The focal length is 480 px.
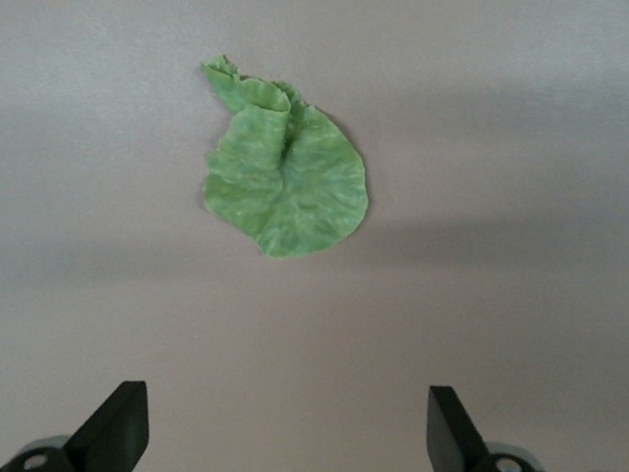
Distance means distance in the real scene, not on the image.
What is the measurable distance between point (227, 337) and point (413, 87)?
0.232 metres

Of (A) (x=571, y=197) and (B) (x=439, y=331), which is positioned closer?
(A) (x=571, y=197)

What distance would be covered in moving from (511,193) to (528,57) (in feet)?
0.303

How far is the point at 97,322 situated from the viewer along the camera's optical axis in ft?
1.235

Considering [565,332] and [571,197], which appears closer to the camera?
[571,197]

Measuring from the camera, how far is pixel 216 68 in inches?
12.40

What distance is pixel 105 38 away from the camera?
1.033 feet

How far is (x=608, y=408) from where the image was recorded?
1.273 ft

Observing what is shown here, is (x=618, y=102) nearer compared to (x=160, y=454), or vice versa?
(x=618, y=102)

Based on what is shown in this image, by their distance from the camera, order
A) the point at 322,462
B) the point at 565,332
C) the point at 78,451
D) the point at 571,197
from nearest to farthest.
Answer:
the point at 78,451 → the point at 571,197 → the point at 565,332 → the point at 322,462

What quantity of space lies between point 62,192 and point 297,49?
199 millimetres

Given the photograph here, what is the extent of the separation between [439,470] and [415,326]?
0.239 metres

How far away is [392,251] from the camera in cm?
35.4

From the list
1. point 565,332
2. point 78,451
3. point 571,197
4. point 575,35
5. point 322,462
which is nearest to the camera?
point 78,451

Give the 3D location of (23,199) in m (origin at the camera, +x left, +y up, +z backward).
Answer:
(0.214, 0.027, -0.349)

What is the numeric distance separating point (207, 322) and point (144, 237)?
0.081 meters

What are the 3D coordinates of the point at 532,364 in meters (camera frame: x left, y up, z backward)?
(-0.174, -0.102, -0.378)

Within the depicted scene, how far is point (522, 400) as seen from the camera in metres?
0.388

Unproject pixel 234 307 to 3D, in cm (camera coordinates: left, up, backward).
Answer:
(6.2, -5.6, -37.0)

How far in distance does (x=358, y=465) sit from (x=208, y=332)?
0.573 feet

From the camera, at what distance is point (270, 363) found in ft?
1.256

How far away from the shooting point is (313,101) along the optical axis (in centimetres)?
32.4

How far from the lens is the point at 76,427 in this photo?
1.332 ft
